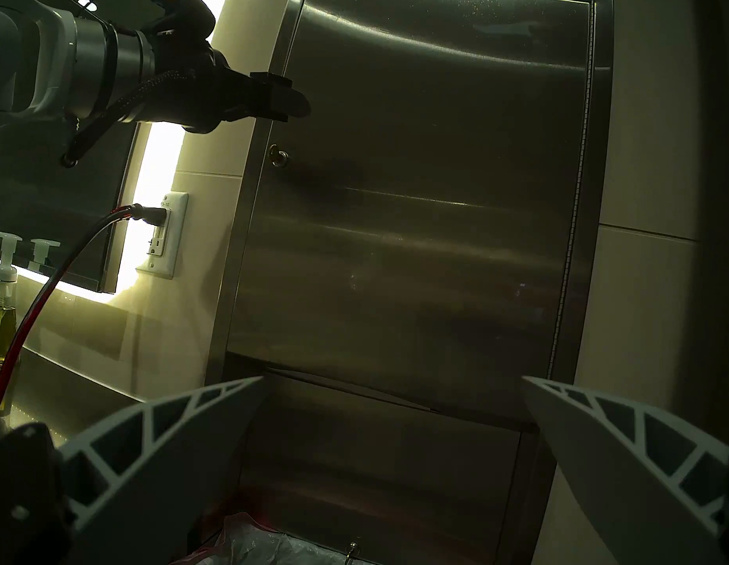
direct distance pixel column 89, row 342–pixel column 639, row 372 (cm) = 75.0
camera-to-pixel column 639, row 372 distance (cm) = 36.8
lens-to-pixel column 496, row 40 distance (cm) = 42.2
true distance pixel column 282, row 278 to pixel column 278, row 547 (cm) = 38.7
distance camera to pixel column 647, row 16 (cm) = 37.5
